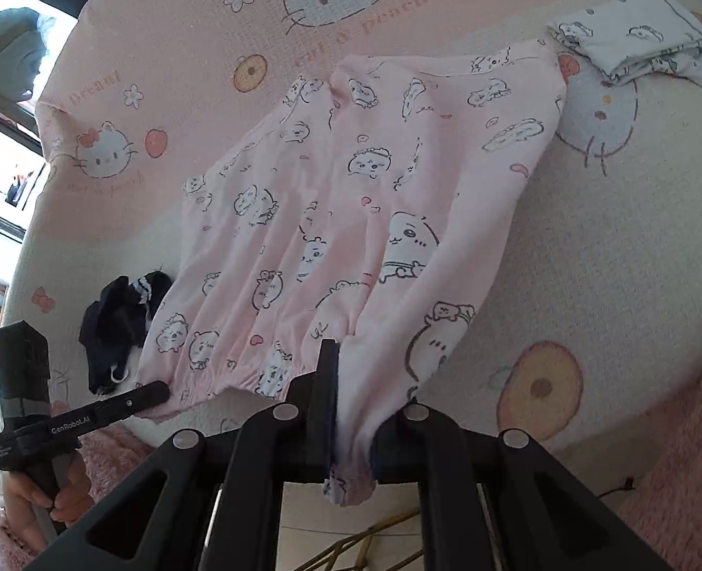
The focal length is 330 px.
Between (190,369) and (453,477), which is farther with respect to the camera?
(190,369)

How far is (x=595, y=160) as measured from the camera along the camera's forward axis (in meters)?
0.156

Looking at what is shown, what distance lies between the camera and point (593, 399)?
0.127 metres

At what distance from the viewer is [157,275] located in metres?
0.372

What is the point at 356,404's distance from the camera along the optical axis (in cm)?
8.4

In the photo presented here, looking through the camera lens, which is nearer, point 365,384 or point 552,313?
point 365,384

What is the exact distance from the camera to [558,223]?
0.538 feet

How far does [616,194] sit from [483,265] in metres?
0.134

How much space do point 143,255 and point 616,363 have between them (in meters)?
0.578

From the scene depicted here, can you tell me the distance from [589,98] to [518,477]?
25.7 cm

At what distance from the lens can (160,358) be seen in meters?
0.199

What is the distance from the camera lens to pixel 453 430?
7.2cm

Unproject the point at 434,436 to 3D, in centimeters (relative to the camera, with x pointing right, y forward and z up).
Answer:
(2.0, 7.1, -3.7)

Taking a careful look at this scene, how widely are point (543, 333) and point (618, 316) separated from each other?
1.84 inches

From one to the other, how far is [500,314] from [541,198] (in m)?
0.078

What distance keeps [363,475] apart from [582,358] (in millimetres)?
133

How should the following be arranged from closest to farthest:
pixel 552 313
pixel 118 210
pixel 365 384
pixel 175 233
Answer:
pixel 365 384 → pixel 552 313 → pixel 175 233 → pixel 118 210

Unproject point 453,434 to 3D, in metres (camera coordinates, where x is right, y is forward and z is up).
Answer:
(0.025, 0.070, -0.036)

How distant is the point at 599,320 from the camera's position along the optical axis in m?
0.137

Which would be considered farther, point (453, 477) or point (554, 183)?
point (554, 183)

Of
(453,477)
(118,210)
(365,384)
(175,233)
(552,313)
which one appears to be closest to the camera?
(453,477)

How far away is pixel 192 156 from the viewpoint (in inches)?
17.77

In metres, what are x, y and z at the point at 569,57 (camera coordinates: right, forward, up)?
(0.191, 0.180, 0.194)
